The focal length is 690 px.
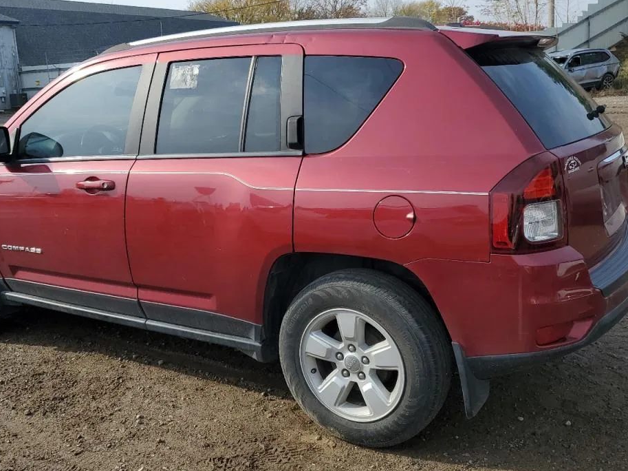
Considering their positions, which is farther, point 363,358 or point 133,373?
point 133,373

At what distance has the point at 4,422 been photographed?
11.9 feet

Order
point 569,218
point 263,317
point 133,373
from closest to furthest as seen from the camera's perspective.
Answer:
point 569,218 < point 263,317 < point 133,373

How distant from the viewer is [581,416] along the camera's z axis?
3.56 metres

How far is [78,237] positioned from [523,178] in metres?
2.53

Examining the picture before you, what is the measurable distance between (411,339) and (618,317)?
962mm

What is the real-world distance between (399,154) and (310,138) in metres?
0.48

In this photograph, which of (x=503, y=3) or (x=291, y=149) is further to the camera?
(x=503, y=3)

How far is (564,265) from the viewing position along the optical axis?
2.89m

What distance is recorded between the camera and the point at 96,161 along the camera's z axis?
395cm

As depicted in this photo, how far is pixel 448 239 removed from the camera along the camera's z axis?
9.50 ft

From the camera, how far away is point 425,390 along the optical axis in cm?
306

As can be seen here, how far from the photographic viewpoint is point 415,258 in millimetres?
2971

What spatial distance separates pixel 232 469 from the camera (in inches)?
125

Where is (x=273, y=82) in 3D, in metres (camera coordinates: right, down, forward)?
(-0.21, -0.77, 3.47)

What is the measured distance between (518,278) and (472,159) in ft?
1.71

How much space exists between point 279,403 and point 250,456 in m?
0.56

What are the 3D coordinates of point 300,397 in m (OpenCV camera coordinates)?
(-0.07, 0.81, 3.44)

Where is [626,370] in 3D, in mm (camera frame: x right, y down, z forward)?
(1793, 773, 4059)

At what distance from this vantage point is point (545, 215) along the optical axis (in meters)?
2.87

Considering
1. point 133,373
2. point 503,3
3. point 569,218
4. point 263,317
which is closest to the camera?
point 569,218

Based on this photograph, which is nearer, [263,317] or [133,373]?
[263,317]

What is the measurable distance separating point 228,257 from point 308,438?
0.99m
